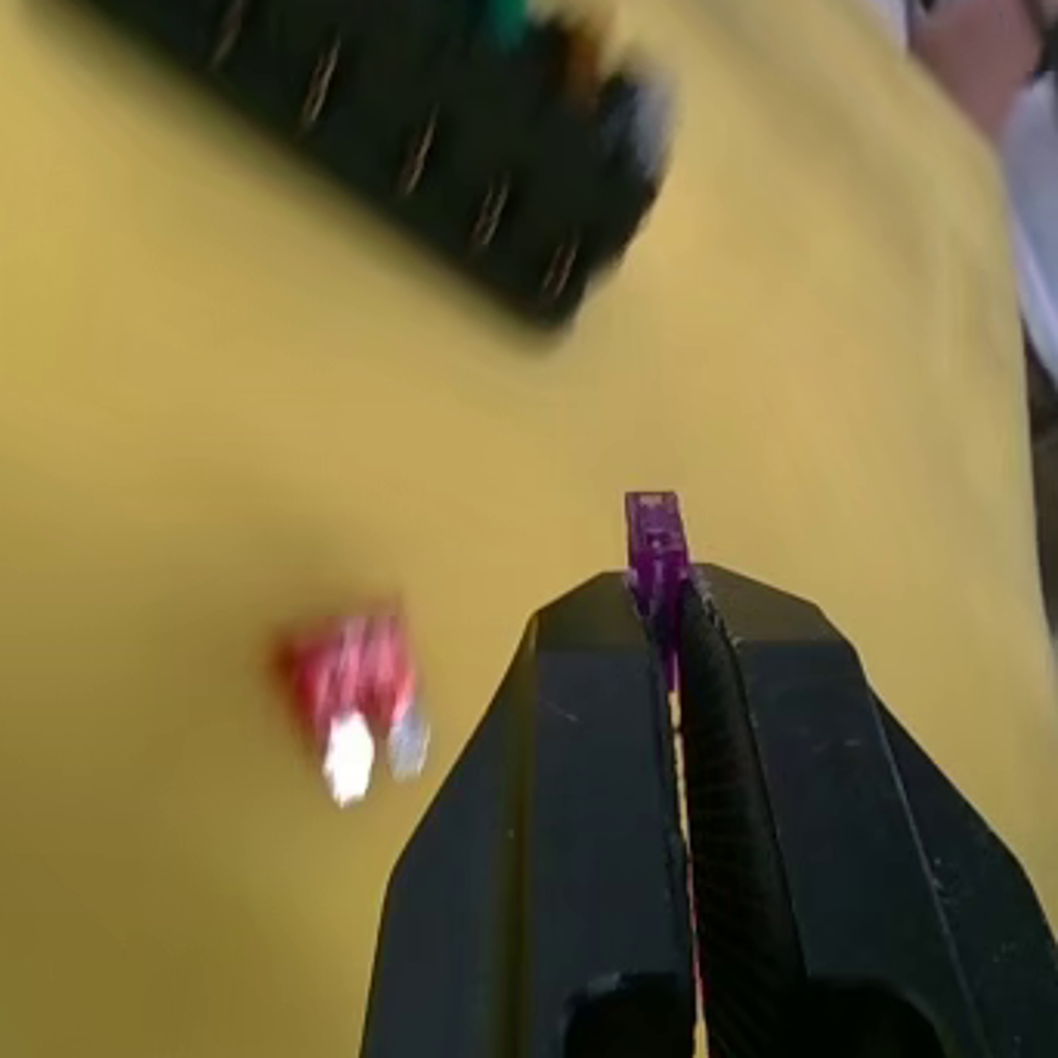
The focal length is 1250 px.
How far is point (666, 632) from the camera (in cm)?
9.4
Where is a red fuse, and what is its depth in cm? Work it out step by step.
Position in the image: (348, 669)
Edges: (331, 619), (376, 754)
Apparent size = √((376 − 331)² + (754 − 619)²) = 142 px
True size ≈ 1.7 cm
Distance from the camera = focal length × true size ÷ apparent size = 1250 × 1.7 ÷ 142 = 15.0 cm
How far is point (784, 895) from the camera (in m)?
0.061
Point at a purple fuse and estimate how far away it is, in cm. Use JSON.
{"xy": [657, 549], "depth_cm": 10.0}
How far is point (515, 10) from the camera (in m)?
0.185
